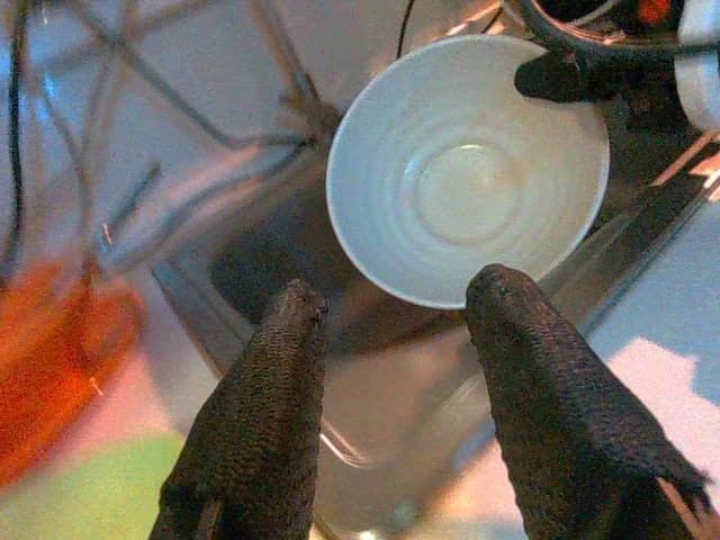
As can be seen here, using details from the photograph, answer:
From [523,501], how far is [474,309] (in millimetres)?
37

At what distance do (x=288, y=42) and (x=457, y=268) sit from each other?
413 millimetres

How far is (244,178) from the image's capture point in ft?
1.891

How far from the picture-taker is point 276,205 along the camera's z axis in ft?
1.683

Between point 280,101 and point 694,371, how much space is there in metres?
0.517

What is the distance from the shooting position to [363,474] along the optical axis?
197 mm

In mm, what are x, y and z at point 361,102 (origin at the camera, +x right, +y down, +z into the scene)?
(-1, -114, 303)

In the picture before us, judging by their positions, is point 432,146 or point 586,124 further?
point 432,146

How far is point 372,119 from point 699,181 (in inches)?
8.16

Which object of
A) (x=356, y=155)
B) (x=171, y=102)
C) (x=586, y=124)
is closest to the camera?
(x=586, y=124)

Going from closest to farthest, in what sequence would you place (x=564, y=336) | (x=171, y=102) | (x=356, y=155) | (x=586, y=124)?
(x=564, y=336), (x=586, y=124), (x=356, y=155), (x=171, y=102)

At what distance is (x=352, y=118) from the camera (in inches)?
12.09

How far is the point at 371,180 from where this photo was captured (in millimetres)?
324

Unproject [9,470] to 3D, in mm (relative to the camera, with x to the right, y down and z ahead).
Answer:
(-223, 125, 284)

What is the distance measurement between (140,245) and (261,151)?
188mm

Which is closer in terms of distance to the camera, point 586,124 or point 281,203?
point 586,124

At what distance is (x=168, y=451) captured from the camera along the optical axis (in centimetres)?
23.9

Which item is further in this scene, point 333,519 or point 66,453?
point 66,453

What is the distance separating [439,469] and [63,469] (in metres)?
0.223

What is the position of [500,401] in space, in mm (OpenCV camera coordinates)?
(25, 23, 82)

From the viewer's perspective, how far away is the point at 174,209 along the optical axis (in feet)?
1.785

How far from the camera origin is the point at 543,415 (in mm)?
65

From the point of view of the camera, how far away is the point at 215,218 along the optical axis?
527 mm
